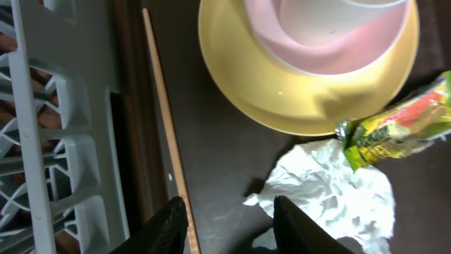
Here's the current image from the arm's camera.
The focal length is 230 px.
Question: In an image editor, if I drag the green-and-orange snack wrapper horizontally until it overlaps the gripper, which direction, left or right, do I drag? Return JSON.
Answer: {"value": "left"}

Question: If the cup is dragged toward the green-and-orange snack wrapper, which side of the cup leads, left or right? Return JSON.
Answer: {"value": "right"}

Question: Which half of the frame is the worse place to drop a tool that must not touch the cup, right or left? Return JSON.
Answer: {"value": "right"}

